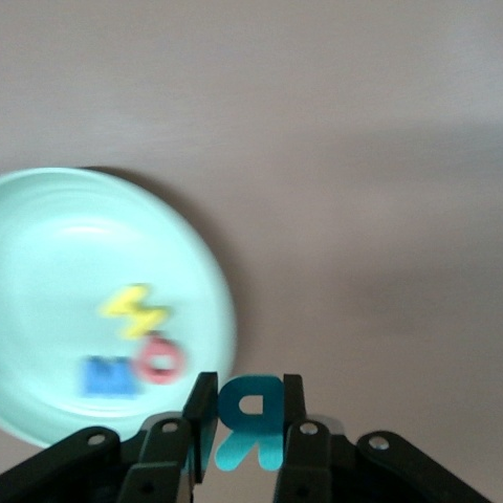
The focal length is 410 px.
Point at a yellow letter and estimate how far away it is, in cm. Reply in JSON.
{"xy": [134, 310], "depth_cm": 27.3}
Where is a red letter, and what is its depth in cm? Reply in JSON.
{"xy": [159, 361], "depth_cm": 28.5}
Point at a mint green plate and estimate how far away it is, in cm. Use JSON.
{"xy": [31, 252], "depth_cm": 27.1}
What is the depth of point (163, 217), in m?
0.259
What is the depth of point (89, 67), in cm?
24.6
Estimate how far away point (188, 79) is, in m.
0.245
